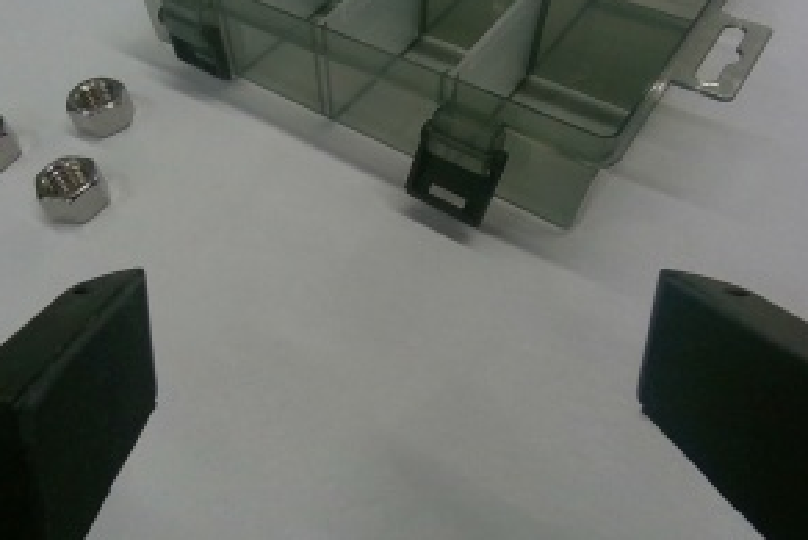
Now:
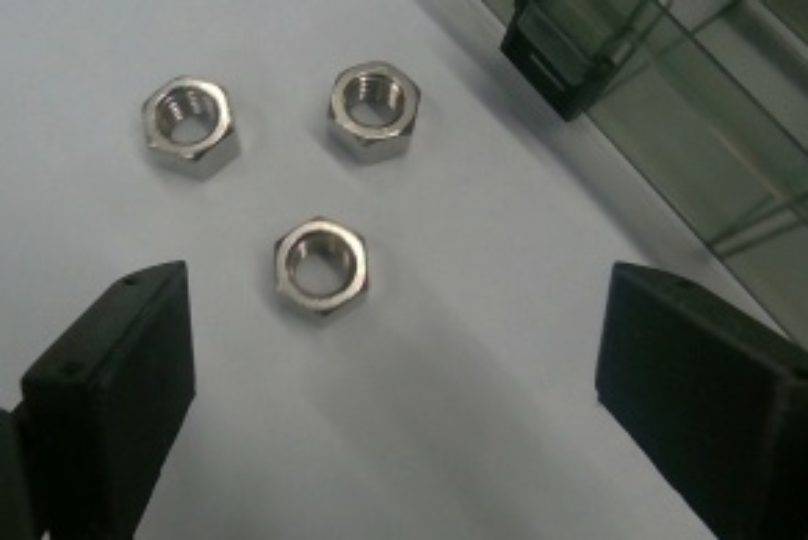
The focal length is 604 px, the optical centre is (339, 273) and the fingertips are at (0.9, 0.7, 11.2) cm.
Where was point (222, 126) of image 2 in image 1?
[1, 131]
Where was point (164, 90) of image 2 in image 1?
out of view
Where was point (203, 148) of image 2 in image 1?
out of view
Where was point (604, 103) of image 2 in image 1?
[252, 68]
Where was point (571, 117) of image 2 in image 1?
[230, 79]
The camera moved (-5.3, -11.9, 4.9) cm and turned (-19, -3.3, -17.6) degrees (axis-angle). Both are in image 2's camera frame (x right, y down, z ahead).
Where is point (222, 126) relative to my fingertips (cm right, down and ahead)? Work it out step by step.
Match in image 1: (1, 131)
Lens distortion: small
Corrected for the turn = (1, 131) rotated by (19, 3.3, 17.6) degrees = (89, -209)
Shift in y = -209 - 126 = -335 px
Pixels from centre = -209 - 273 = -482 px
Depth = (focal length × move down - pixels from centre × move ahead) / shift = (604 × (-11.9) - (-482) × 4.9) / (-335) = (-7187.6 - (-2361.8)) / (-335) = -4825.8 / (-335) = 14.4 cm
Right of the camera = (x - centre x) × depth / focal length = (222 - 339) × 14.4 / 604 = -2.8 cm
Down from the camera = (y - centre y) × depth / focal length = (126 - 273) × 14.4 / 604 = -3.5 cm
From the fingertips = (right, down, depth) - fingertips = (-2.8, -3.5, 14.4) - (0.9, 0.7, 11.2) = (-3.7, -4.2, 3.2) cm
Between the fingers? no
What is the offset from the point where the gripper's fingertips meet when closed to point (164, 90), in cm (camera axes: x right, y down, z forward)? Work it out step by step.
Match in image 1: out of view, so can't triangulate
Depth by eye ≈ 14.4 cm
Right of the camera = (x - centre x) × depth / focal length = (164 - 339) × 14.4 / 604 = -4.2 cm
Down from the camera = (y - centre y) × depth / focal length = (90 - 273) × 14.4 / 604 = -4.4 cm
From the fingertips = (right, down, depth) - fingertips = (-4.2, -4.4, 14.4) - (0.9, 0.7, 11.2) = (-5.1, -5.1, 3.2) cm
Between the fingers? no
